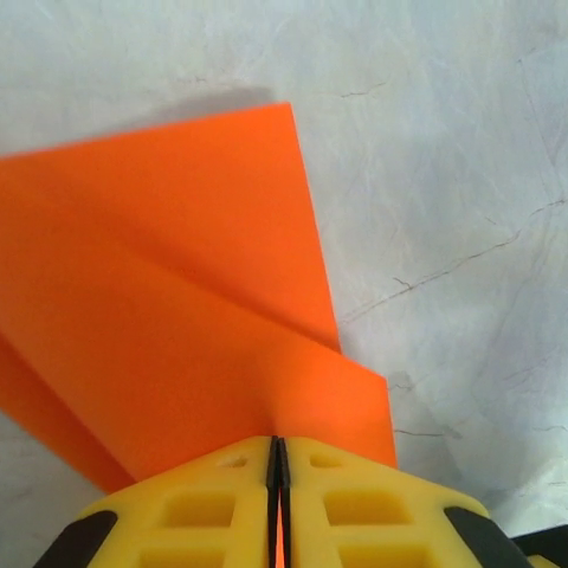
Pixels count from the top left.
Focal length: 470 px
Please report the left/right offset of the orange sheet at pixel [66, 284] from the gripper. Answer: Left: 3.5 cm.
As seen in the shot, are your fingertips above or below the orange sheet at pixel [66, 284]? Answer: Below.
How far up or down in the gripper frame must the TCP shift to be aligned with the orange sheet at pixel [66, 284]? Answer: Up: 3.9 cm.
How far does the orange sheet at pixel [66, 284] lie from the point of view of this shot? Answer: About 7.7 cm.
